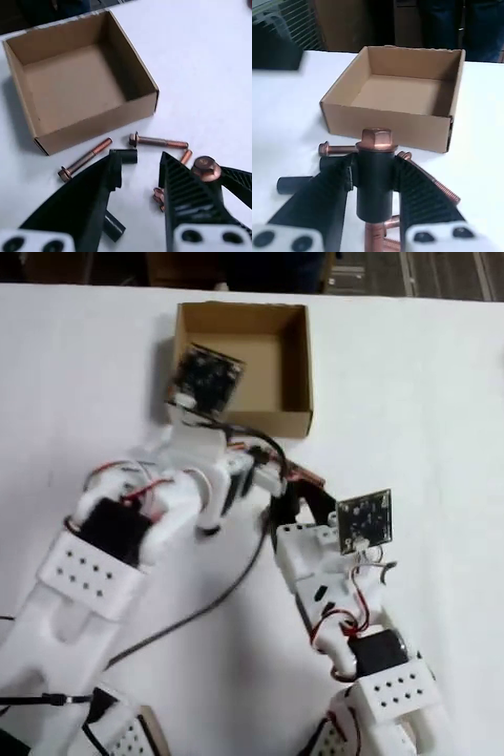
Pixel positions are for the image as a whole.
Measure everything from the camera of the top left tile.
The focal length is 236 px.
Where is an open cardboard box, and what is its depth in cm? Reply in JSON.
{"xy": [96, 126], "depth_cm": 30.5}
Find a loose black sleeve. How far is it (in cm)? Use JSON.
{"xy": [125, 156], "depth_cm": 29.3}
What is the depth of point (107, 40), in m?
0.416
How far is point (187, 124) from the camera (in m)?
0.332
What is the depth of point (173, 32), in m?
0.426
